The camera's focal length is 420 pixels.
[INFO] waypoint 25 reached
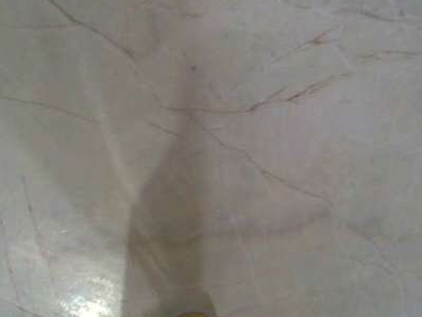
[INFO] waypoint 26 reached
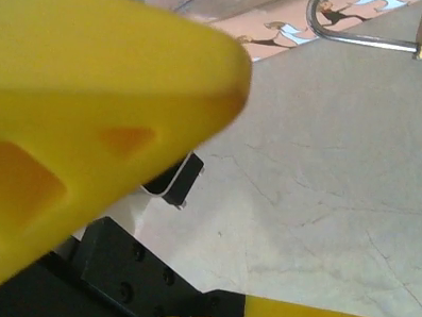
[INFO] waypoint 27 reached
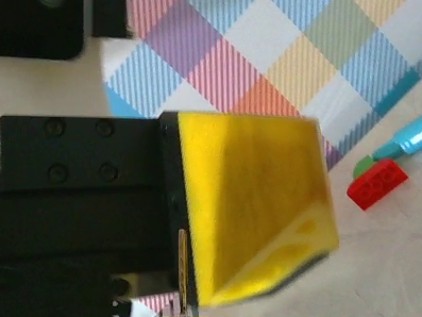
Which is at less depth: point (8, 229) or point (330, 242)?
point (330, 242)

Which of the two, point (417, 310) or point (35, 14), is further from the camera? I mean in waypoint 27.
point (417, 310)

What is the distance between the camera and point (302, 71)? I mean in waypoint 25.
roughly 8.9 centimeters

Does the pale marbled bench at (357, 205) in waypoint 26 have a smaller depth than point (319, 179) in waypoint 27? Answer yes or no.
no

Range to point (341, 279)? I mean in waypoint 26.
roughly 22.6 centimeters

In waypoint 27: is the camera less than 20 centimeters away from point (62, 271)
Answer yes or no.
yes

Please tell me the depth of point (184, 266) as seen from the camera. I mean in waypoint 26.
roughly 35.7 centimeters

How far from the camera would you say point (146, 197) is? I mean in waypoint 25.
roughly 9.3 centimeters

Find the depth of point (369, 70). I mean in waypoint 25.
roughly 8.8 centimeters

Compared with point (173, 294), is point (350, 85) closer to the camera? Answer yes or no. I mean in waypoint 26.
no

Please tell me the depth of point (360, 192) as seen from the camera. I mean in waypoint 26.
roughly 22.4 centimeters

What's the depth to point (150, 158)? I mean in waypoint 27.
roughly 13.9 centimeters

